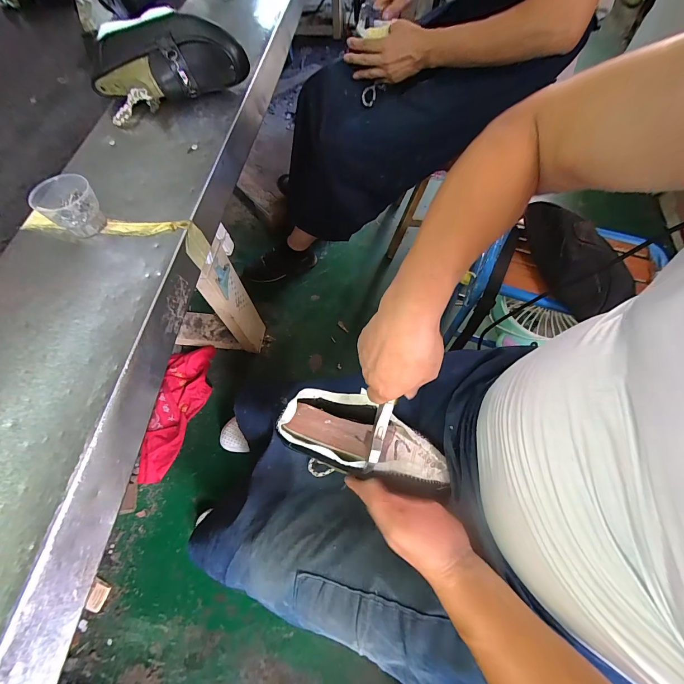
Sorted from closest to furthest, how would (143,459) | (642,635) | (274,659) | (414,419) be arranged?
(642,635) < (414,419) < (274,659) < (143,459)

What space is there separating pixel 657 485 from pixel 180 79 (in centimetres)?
72.3

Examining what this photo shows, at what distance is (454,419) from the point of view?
41.1 centimetres

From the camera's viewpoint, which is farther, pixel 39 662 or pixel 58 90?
pixel 58 90

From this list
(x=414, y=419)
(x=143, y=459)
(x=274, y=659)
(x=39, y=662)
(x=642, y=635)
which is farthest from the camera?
(x=143, y=459)

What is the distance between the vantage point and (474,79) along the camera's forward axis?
66.4 centimetres

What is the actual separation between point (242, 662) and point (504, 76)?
1.42 metres

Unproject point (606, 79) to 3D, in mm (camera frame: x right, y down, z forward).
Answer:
(201, -199, 247)

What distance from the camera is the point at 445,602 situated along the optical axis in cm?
29.8

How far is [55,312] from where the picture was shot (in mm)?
364

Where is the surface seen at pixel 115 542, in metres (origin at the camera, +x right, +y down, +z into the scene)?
(-0.611, 0.543, 0.881)

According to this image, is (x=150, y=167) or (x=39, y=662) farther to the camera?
(x=150, y=167)

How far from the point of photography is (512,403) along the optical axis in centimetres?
32.2

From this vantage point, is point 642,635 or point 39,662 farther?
point 39,662

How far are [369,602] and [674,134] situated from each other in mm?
484

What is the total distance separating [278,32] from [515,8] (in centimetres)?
43.0

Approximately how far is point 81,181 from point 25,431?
295 mm

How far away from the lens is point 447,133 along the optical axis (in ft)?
2.48

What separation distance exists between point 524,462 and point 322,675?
0.83 m

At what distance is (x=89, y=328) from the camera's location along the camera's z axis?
0.36m

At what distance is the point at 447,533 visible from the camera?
33.4 cm

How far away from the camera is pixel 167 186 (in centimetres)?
45.0

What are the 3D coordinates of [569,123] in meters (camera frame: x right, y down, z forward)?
(0.181, -0.173, 0.258)
